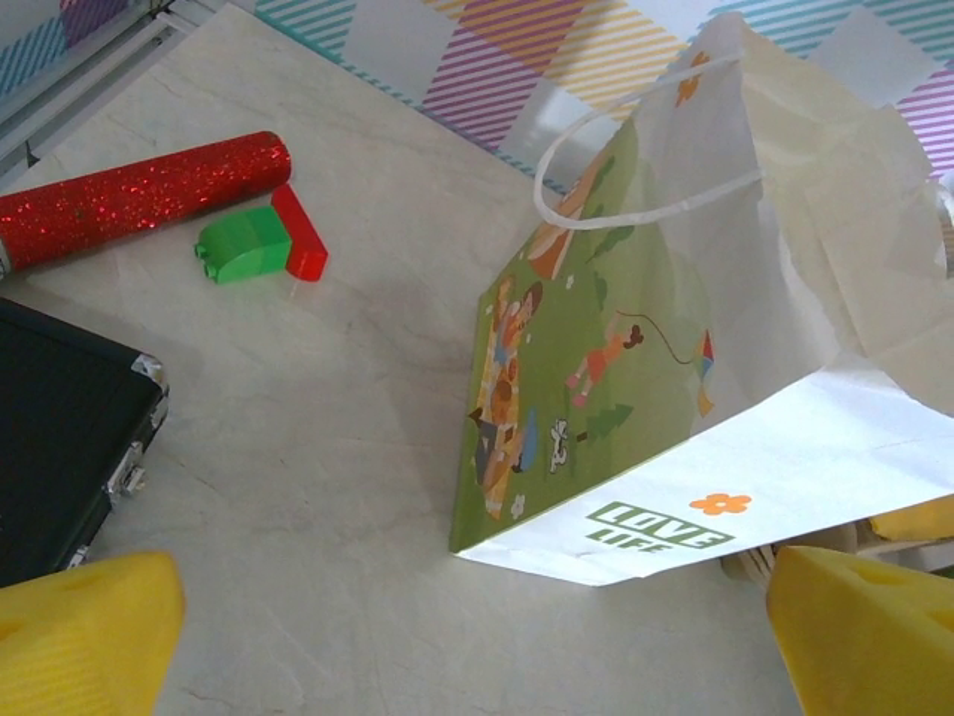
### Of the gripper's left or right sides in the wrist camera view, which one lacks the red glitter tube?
right

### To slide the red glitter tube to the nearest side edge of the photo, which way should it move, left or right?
left

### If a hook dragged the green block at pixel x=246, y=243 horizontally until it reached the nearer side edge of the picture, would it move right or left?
left

